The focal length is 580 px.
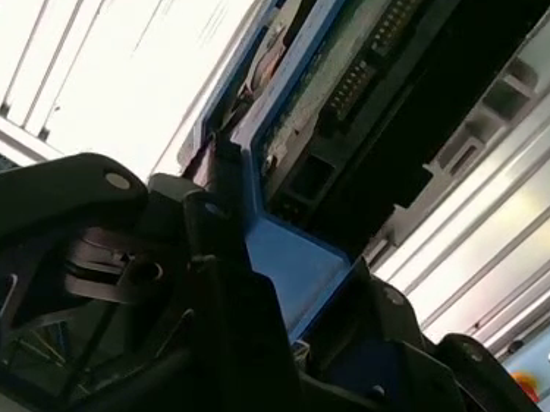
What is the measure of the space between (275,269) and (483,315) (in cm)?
48.6

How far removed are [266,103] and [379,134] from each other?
0.181ft

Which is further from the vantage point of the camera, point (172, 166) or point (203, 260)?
point (172, 166)

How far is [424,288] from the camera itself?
0.55 metres

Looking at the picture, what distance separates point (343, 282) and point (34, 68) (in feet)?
1.44

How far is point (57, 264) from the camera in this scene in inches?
4.04

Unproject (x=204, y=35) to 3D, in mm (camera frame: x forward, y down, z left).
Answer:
(464, -134, 56)

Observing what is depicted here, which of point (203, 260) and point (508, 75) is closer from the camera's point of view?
point (203, 260)

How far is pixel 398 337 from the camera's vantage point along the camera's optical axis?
11.5cm

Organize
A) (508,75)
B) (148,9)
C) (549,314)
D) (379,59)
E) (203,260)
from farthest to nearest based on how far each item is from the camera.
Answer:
(549,314), (148,9), (508,75), (379,59), (203,260)

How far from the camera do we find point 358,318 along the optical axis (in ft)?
0.42

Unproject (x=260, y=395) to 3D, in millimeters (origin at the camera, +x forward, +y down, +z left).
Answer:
(75, 25, 2)

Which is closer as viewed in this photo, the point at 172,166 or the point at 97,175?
the point at 97,175

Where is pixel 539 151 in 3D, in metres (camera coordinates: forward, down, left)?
(0.483, -0.043, -0.212)

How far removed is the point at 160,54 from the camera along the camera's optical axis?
47.4 centimetres

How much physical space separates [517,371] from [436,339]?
78 mm

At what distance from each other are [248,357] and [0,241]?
4.0 cm

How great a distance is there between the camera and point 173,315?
100 millimetres

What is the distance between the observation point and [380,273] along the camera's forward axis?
0.55 metres

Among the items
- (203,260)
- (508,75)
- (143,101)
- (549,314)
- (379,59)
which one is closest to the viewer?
(203,260)

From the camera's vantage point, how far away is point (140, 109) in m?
0.50

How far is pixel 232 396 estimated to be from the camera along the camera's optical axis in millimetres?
73

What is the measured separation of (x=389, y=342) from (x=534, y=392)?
497 mm
